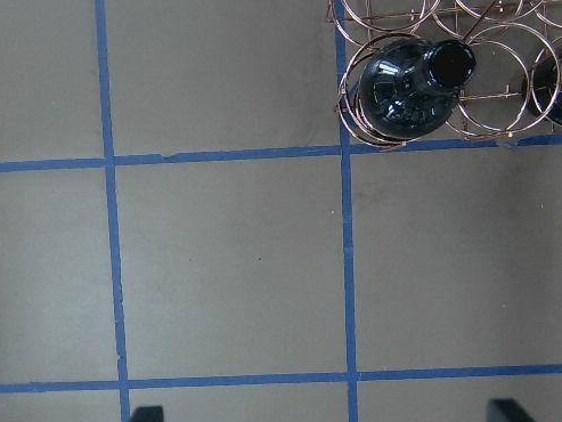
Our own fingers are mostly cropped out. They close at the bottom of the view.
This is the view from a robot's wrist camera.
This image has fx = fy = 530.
which direction should the robot hand go, and how much, to face the bottle @ (402,94) straight on
[A] right 6.8 centimetres; up 12.4 centimetres
[B] right 6.8 centimetres; down 12.4 centimetres
[C] left 6.8 centimetres; down 12.4 centimetres
[D] left 6.8 centimetres; up 12.4 centimetres
[A] right 6.8 centimetres; up 12.4 centimetres
Measured only along the gripper's pointing direction, how far away from the fingertips is the bottle @ (402,94)?
[A] 12.2 centimetres
[B] 20.4 centimetres
[B] 20.4 centimetres
